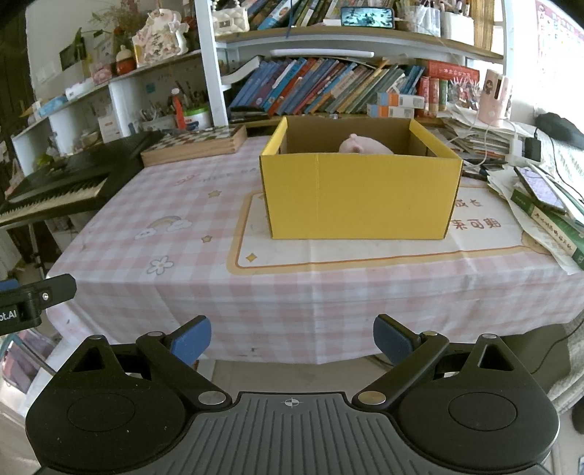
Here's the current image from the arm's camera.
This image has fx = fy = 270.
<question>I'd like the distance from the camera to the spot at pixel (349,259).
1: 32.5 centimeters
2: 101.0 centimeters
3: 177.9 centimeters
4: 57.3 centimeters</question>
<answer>1: 32.5 centimeters</answer>
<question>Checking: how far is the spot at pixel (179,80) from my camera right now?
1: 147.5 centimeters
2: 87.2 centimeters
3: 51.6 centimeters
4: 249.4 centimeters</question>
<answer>2: 87.2 centimeters</answer>
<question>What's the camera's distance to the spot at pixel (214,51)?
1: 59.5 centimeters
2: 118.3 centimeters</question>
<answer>1: 59.5 centimeters</answer>
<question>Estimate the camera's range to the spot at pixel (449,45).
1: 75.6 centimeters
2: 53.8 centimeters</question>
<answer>2: 53.8 centimeters</answer>
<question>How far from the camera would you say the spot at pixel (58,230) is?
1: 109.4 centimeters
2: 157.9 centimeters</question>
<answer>1: 109.4 centimeters</answer>
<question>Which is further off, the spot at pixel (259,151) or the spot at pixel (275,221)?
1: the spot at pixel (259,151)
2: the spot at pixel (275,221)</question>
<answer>1: the spot at pixel (259,151)</answer>
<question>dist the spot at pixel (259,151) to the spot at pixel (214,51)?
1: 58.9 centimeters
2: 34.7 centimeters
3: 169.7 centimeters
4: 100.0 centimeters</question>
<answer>2: 34.7 centimeters</answer>
